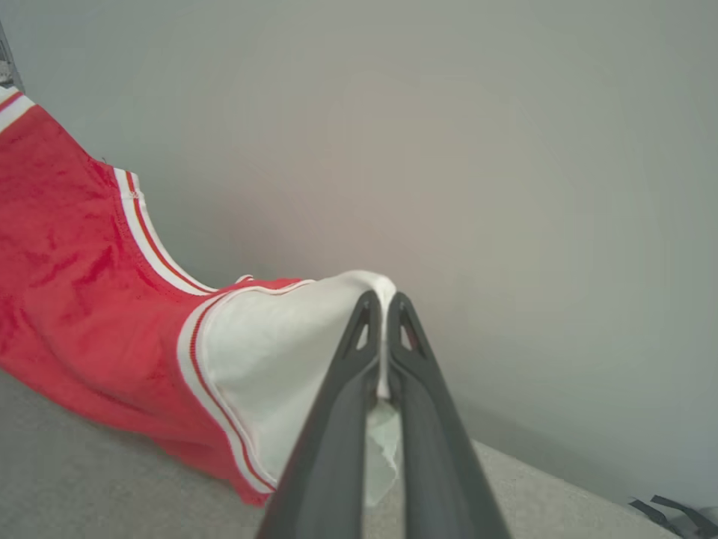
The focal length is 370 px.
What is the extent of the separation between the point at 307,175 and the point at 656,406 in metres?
0.457

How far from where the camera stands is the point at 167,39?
0.377m

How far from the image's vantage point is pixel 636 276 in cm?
31.2

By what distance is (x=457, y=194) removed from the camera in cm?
33.9

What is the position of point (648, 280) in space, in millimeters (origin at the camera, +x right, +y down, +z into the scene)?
(254, 10, 309)

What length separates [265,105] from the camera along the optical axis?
1.223 feet

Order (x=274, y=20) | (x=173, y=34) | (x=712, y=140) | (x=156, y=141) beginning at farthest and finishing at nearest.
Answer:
(x=156, y=141) → (x=173, y=34) → (x=274, y=20) → (x=712, y=140)

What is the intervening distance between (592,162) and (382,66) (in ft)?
0.605

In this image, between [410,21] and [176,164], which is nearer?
[410,21]

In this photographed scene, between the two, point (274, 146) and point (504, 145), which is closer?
point (504, 145)

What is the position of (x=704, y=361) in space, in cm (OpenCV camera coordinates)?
(33.0, 8.8, 33.0)

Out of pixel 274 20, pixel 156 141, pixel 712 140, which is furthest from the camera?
pixel 156 141

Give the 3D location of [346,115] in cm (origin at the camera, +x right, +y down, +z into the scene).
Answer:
(-1.1, -14.3, 34.2)

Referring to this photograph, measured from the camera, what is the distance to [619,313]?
33.8cm

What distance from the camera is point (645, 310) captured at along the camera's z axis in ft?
1.072

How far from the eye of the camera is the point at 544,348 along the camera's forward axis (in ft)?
1.310

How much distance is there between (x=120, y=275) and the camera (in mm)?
275

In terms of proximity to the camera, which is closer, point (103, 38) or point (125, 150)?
point (103, 38)

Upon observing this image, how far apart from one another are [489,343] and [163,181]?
478mm

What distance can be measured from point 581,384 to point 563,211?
0.724ft

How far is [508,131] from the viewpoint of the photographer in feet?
0.947

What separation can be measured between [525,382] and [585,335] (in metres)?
0.102

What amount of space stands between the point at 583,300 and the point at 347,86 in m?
0.299
